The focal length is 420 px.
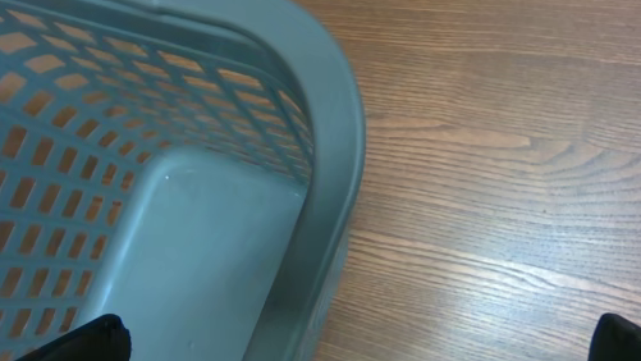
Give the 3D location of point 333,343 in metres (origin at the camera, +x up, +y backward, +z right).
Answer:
(-0.157, -0.395, 0.013)

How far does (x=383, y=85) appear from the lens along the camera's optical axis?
442 mm

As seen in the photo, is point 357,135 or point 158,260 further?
point 158,260

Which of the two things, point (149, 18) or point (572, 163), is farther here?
point (572, 163)

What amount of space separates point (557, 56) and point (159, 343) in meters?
0.494

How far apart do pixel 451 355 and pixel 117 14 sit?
360mm

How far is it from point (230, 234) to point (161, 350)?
0.134 m

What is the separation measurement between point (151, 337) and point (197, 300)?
61 millimetres

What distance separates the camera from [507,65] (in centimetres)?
41.4

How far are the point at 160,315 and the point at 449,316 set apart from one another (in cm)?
28.9

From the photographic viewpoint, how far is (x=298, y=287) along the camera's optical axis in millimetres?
134

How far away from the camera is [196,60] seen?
0.698 feet

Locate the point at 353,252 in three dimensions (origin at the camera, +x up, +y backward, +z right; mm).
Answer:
(-72, -410, 33)

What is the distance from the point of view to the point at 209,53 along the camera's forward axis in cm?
19.8

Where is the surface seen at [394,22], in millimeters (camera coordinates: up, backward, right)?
(173, -455, 82)

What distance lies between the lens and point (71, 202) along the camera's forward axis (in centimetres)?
38.3

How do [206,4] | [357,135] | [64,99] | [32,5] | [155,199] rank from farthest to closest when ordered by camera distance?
[155,199], [64,99], [32,5], [206,4], [357,135]

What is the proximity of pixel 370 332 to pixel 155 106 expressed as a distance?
27.4 cm

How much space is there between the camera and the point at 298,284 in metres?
0.134

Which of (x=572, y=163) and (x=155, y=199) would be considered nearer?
(x=572, y=163)

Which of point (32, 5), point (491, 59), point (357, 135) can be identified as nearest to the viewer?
point (357, 135)

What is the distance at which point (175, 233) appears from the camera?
0.448 m

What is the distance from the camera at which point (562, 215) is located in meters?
0.370
